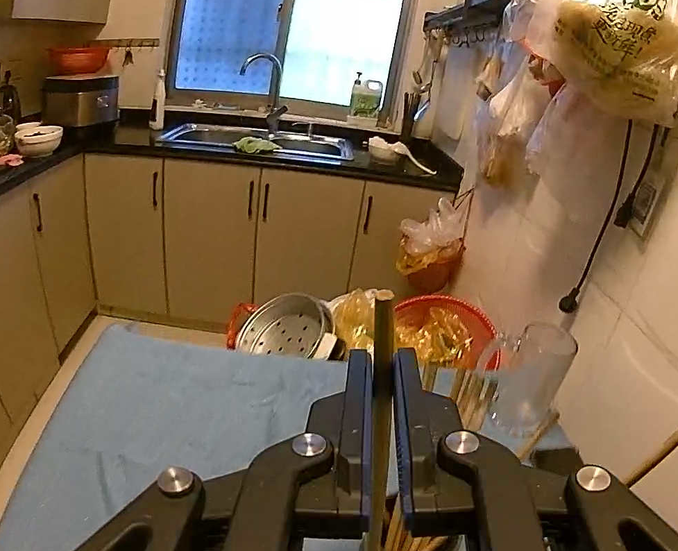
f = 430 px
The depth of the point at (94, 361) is 53cm.
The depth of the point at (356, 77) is 183cm.
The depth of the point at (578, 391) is 68cm.
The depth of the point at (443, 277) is 141cm.
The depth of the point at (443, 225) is 126cm.
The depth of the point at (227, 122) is 181cm.
